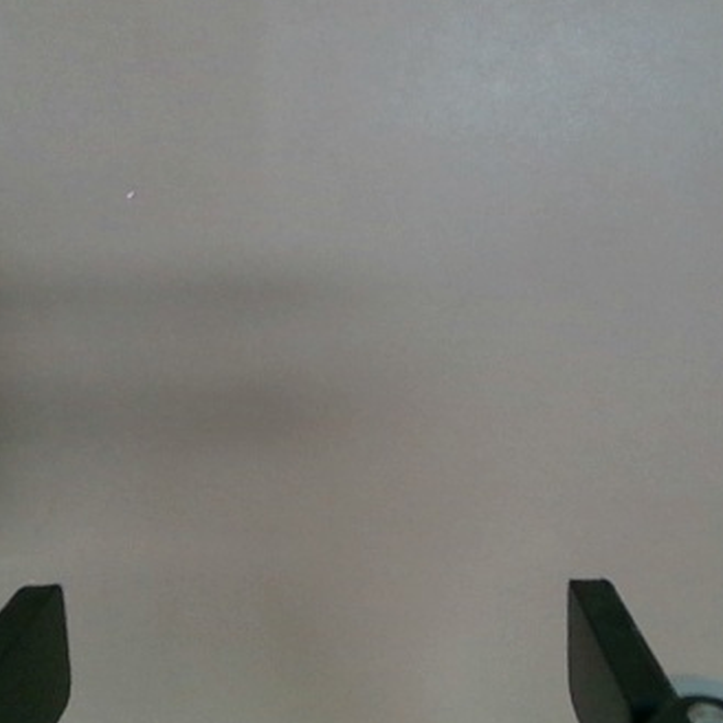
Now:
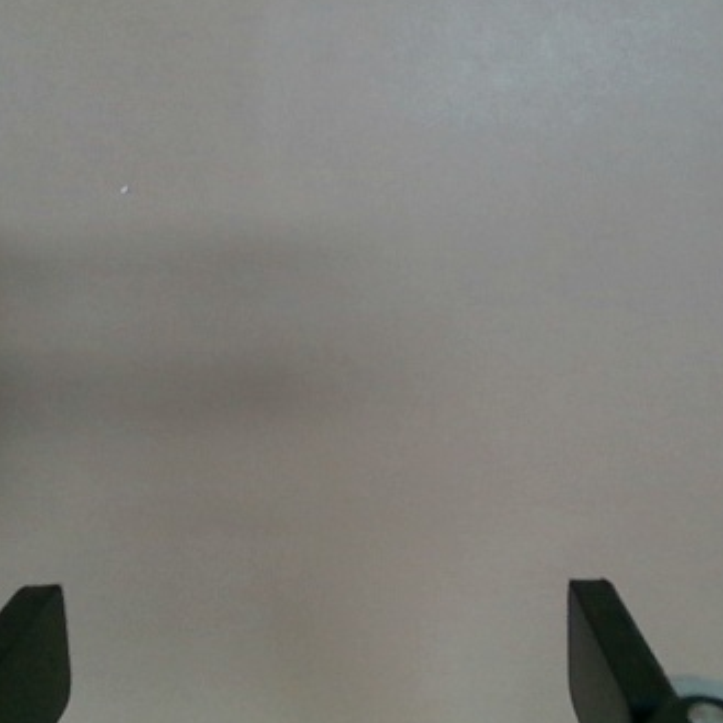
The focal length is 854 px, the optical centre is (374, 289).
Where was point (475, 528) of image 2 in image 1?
[475, 532]
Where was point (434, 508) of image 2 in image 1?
[434, 513]
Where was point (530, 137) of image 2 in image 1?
[529, 144]
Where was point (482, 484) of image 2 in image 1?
[482, 488]
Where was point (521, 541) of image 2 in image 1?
[521, 546]
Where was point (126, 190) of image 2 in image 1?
[131, 195]
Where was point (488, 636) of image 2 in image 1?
[488, 641]
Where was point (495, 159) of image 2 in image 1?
[495, 166]
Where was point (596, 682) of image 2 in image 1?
on the gripper
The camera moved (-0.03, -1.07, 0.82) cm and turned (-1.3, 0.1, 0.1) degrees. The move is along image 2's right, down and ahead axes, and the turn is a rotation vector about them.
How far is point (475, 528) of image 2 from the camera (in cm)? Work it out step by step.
Same point in image 1: (475, 532)
Lens distortion: small
With the camera's turn undone = (475, 532) rotated by (1.3, -0.1, -0.1) degrees = (473, 511)
Disparity in y = 511 - 528 = -17 px
Pixels from centre = 511 - 289 = 222 px
Depth = (focal length × move down - pixels from centre × move ahead) / disparity = (854 × (-1.07) - 222 × 0.82) / (-17) = (-913.78 - 182.04) / (-17) = -1095.82 / (-17) = 64.5 cm
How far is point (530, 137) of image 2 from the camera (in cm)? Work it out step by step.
Same point in image 1: (529, 144)
Lens distortion: small
With the camera's turn undone = (529, 144) rotated by (1.3, -0.1, -0.1) degrees = (528, 124)
Disparity in y = 124 - 137 = -13 px
Pixels from centre = 124 - 289 = -165 px
Depth = (focal length × move down - pixels from centre × move ahead) / disparity = (854 × (-1.07) - (-165) × 0.82) / (-13) = (-913.78 - (-135.3)) / (-13) = -778.48 / (-13) = 59.9 cm
